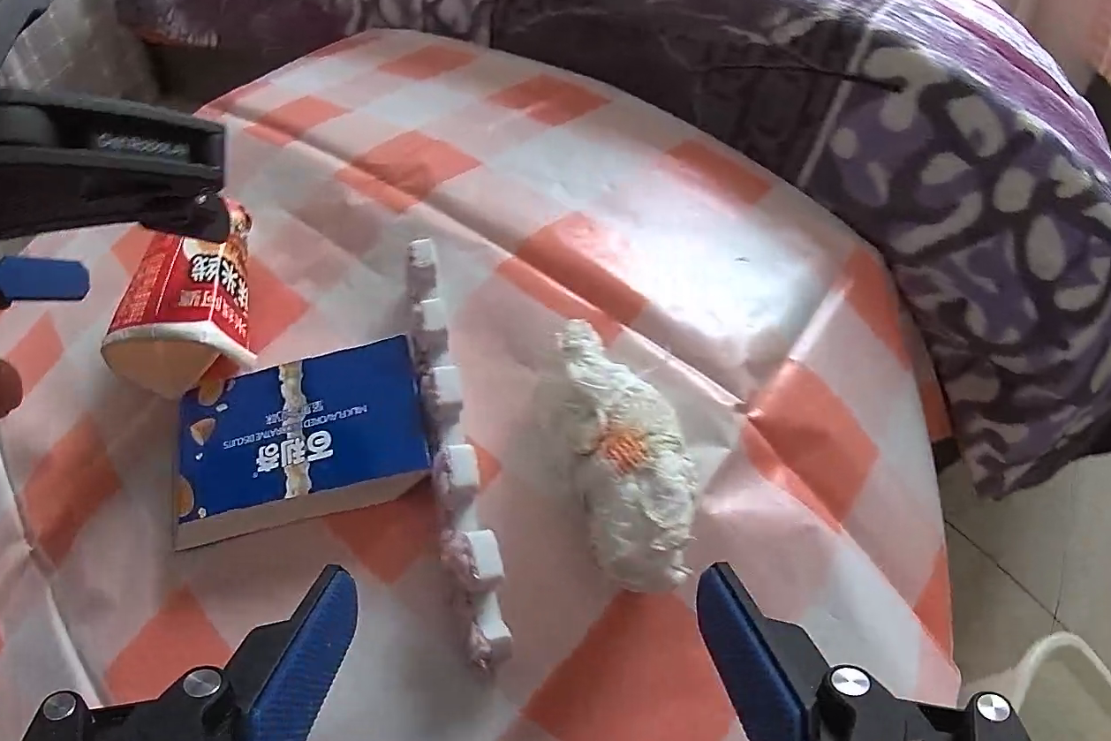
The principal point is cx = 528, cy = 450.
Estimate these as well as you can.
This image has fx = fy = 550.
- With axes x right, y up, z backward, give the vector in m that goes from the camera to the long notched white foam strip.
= (-0.022, -0.010, -0.158)
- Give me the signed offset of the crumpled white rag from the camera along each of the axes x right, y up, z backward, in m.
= (0.025, -0.007, -0.146)
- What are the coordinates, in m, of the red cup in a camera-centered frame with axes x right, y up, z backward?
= (-0.130, 0.047, -0.172)
